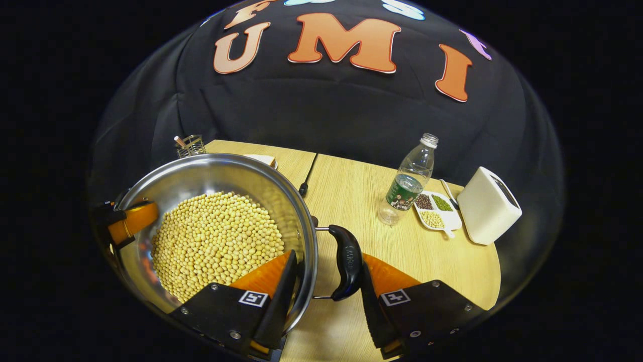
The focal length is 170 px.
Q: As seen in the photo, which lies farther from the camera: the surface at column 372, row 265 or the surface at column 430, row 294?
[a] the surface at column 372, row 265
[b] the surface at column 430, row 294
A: a
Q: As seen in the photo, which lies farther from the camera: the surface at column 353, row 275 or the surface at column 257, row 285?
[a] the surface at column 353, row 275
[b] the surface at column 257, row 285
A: a
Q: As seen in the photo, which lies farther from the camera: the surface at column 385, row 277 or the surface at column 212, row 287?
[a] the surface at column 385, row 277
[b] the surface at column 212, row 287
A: a
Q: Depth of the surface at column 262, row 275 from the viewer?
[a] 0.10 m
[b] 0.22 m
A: a
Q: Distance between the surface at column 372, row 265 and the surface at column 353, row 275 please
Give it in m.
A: 0.02 m
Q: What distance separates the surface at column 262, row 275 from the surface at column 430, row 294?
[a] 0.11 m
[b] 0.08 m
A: a
